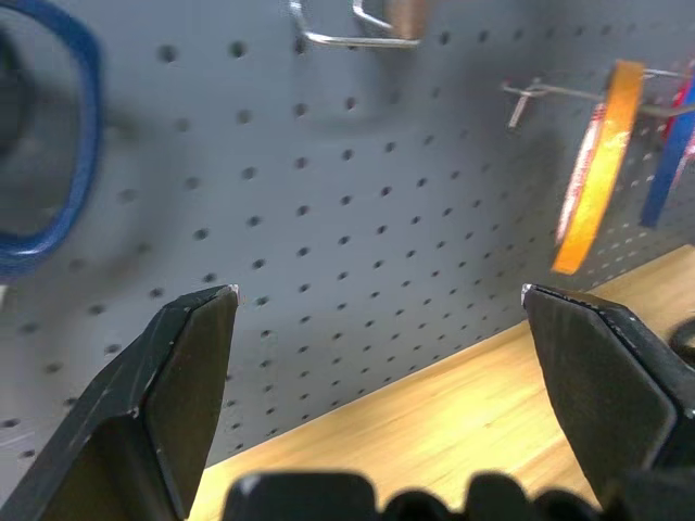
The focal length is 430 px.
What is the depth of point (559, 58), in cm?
25.1
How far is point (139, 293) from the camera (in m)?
0.20
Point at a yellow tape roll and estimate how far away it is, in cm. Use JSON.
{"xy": [623, 97], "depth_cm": 17.1}
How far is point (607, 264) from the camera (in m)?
0.43
